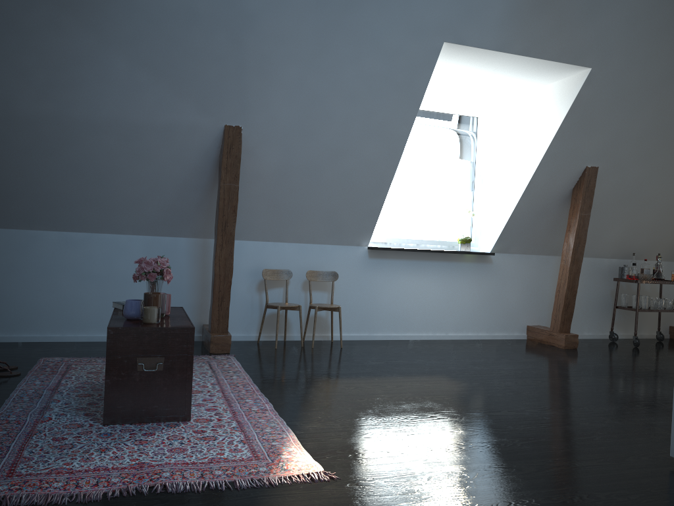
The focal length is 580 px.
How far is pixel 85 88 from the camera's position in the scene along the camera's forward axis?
4.24 meters

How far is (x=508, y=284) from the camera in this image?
21.3 ft

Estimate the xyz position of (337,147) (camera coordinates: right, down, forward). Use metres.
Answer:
(0.01, -0.91, 5.05)

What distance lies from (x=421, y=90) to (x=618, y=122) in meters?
2.08

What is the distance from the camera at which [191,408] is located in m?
3.25

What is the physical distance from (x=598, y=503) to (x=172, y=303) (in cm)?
401

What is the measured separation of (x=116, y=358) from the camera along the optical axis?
114 inches

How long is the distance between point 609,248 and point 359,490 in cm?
555

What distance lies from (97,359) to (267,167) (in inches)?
80.8

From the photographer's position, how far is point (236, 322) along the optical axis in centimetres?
553

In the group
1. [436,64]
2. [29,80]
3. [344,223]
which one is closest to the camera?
[29,80]

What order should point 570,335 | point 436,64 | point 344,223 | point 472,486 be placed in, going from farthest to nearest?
point 570,335
point 344,223
point 436,64
point 472,486

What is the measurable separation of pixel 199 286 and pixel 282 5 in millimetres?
2587

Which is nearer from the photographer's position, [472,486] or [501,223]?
[472,486]

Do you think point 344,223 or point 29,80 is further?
point 344,223

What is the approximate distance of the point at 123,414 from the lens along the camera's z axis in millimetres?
2924

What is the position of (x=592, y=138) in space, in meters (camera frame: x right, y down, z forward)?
(2.44, -1.09, 5.59)

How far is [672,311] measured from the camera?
6.57 m

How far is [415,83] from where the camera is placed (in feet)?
15.7

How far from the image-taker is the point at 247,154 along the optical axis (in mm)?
4901

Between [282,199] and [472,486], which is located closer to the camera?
[472,486]

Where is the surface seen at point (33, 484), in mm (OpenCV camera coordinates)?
(-1126, 859, 2168)

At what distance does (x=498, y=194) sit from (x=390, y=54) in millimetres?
2362
